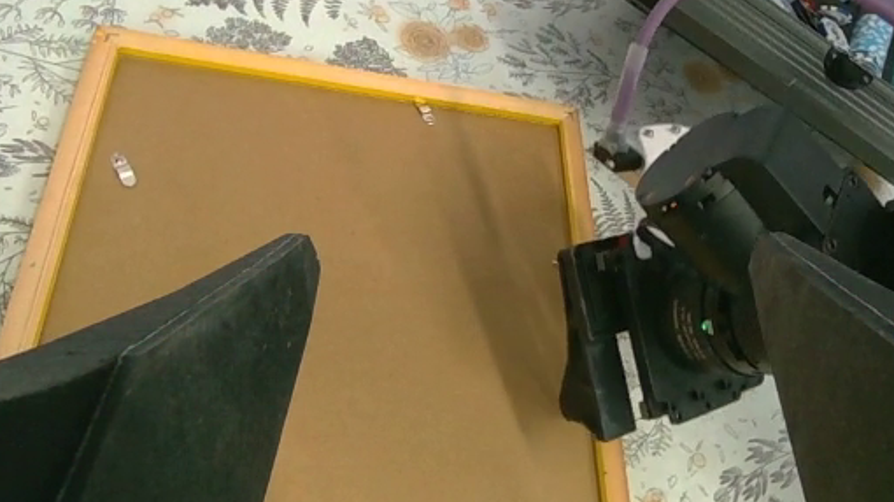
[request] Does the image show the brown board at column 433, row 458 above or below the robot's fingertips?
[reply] below
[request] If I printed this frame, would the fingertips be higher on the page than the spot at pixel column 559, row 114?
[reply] no
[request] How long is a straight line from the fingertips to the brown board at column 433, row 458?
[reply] 32.1 centimeters
